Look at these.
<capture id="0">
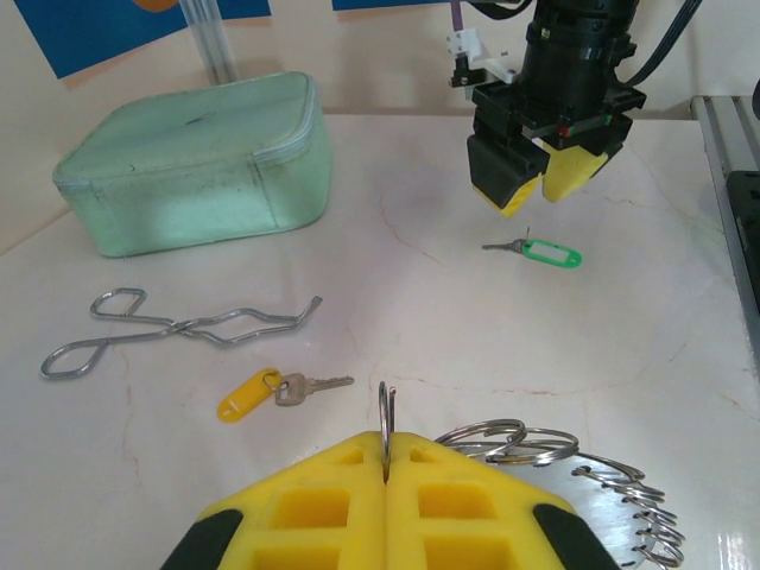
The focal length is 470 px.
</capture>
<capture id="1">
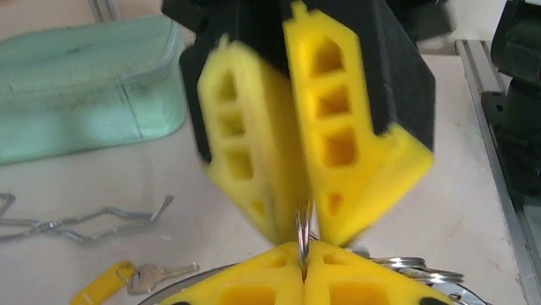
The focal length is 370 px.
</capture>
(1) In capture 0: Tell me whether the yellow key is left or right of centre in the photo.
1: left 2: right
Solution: 1: left
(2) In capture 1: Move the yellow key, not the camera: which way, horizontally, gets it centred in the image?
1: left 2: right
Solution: 2: right
